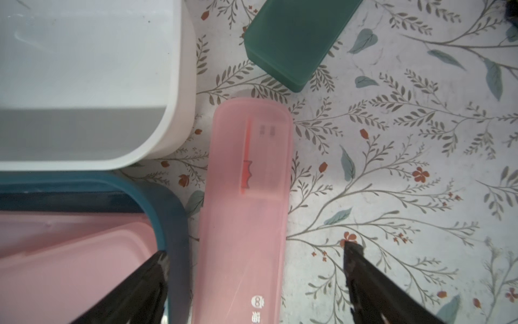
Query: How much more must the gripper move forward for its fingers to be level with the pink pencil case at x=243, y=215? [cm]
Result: 6.3 centimetres
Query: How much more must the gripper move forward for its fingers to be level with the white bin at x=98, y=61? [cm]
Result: 14.6 centimetres
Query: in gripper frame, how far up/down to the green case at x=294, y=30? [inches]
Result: up: 4.4 inches
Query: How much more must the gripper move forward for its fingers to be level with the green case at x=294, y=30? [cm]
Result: 13.3 centimetres
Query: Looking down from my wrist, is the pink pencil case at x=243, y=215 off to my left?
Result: yes
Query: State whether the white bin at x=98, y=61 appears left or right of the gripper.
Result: left
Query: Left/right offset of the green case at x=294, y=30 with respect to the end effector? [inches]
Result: right: 1.3 inches
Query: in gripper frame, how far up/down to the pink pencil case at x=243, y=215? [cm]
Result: down: 2.9 centimetres
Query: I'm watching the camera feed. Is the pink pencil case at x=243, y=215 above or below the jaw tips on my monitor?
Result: above
